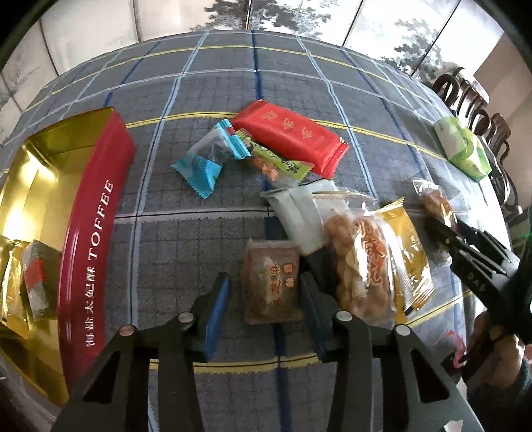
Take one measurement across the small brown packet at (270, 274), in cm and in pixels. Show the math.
Actual span ~ 4.9 cm
Edges: (269, 240), (273, 322)
Apparent span = sqrt((273 - 269)**2 + (322 - 240)**2) = 82 px
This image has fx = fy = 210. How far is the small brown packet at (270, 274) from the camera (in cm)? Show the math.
Distance = focal length * actual span / apparent span = 210 * 4.9 / 82 = 12.5 cm
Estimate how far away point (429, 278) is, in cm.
13.6
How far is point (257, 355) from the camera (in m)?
0.117
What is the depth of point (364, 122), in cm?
21.7
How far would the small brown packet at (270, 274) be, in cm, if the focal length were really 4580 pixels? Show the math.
Distance = focal length * actual span / apparent span = 4580 * 4.9 / 82 = 273.7 cm
